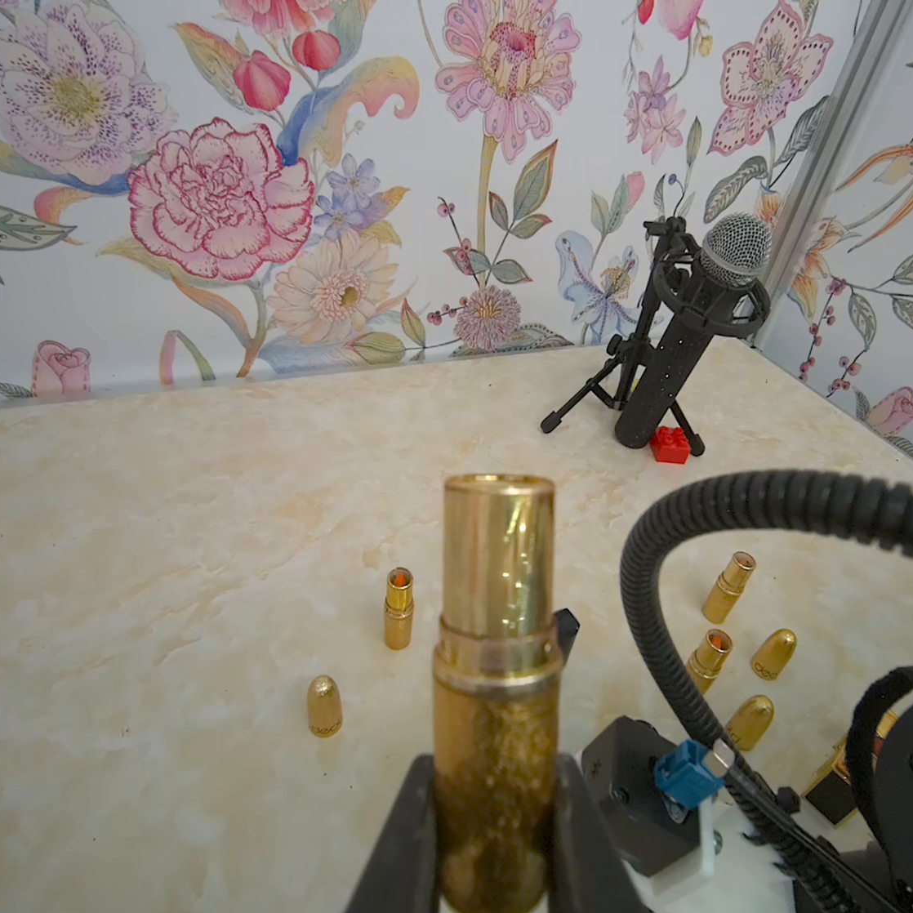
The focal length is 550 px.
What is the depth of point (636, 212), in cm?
70.5
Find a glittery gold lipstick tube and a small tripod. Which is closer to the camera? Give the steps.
Glittery gold lipstick tube: pixel (496, 655), depth: about 7.9 cm
Small tripod: pixel (631, 349), depth: about 56.5 cm
Comparison: 7.9 < 56.5
Closer to the camera: glittery gold lipstick tube
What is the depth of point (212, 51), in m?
0.44
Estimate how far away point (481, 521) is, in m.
0.08
